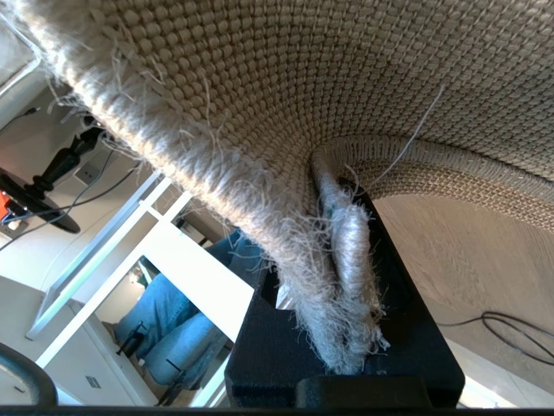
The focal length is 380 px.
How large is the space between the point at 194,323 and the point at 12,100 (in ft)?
2.723

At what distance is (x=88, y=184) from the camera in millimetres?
1739

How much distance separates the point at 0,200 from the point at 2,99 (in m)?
0.631

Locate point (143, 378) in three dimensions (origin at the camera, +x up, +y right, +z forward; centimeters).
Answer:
(-53.9, -42.1, 118.9)

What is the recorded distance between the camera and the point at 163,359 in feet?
4.017

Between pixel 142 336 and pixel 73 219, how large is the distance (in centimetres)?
69.0

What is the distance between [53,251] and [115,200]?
13.29 inches

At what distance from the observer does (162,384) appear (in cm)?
118.2

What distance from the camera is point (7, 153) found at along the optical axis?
1.526m

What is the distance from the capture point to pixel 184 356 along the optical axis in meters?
1.223

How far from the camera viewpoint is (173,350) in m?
1.236

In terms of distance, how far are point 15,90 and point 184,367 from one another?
3.027ft

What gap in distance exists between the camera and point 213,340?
1.259 m

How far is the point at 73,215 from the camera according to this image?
1704 millimetres

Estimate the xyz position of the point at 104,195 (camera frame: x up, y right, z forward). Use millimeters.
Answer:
(55, -802, 1771)

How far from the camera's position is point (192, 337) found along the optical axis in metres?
1.252

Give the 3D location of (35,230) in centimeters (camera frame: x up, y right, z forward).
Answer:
(-9.7, -104.5, 165.5)
